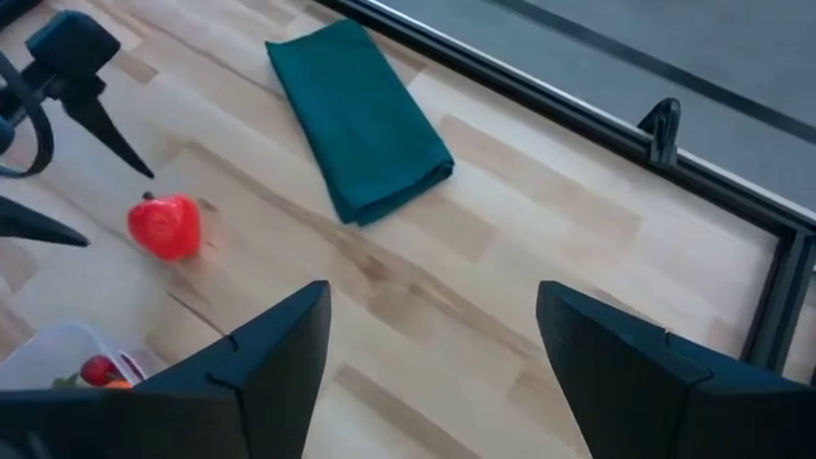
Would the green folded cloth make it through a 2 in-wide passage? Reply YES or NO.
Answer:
NO
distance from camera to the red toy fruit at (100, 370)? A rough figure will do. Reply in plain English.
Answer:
The distance from the camera to the red toy fruit at (100, 370) comes out to 12 in.
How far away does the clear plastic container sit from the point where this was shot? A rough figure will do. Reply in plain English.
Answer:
The range from the camera to the clear plastic container is 14 in.
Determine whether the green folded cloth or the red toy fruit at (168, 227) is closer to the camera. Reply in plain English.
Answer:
Measured from the camera, the closer of the green folded cloth and the red toy fruit at (168, 227) is the red toy fruit.
